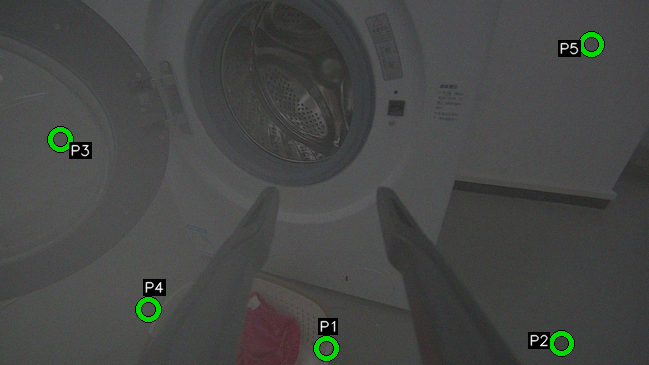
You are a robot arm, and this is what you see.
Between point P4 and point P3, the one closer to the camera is point P3.
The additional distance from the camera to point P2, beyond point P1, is 12.3 centimeters.
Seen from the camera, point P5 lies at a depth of 66.7 centimeters.
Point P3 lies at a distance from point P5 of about 124.2 centimeters.
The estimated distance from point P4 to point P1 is 50.8 centimeters.
